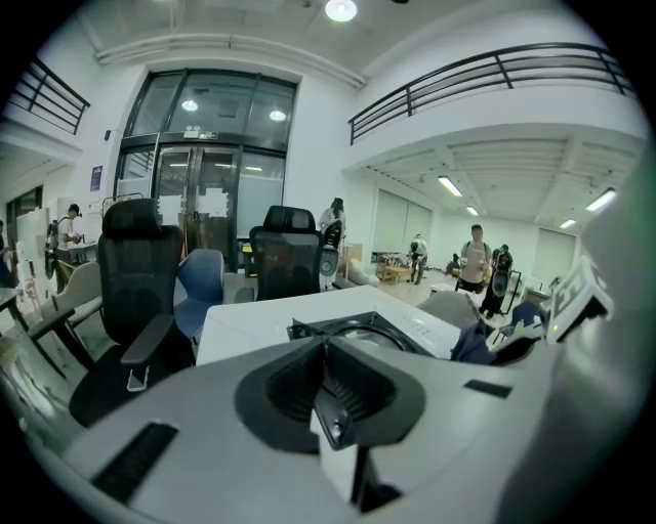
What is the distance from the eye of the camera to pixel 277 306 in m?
0.495

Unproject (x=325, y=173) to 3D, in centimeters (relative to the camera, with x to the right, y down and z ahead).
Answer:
(-0.8, -190.9, 303.3)

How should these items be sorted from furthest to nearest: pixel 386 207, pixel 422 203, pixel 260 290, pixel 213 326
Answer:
1. pixel 422 203
2. pixel 386 207
3. pixel 260 290
4. pixel 213 326

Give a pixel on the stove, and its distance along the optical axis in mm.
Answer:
[354,333], 270 mm

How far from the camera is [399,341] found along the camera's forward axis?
0.808 feet

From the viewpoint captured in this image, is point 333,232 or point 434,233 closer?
point 333,232

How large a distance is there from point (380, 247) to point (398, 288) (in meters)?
1.421

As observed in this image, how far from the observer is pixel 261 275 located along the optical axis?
0.945 meters

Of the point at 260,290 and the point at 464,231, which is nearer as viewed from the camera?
the point at 260,290

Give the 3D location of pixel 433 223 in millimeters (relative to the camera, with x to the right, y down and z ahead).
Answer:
(3999, -1457, 5007)

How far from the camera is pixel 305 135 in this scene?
8.649 ft

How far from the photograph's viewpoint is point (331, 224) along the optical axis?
224.0cm

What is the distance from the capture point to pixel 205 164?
6.944 ft

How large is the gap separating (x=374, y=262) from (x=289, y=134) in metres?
3.862

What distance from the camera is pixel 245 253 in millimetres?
2658

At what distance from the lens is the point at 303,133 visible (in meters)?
2.609

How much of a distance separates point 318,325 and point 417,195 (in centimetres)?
583.9

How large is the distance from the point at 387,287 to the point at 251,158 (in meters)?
3.996
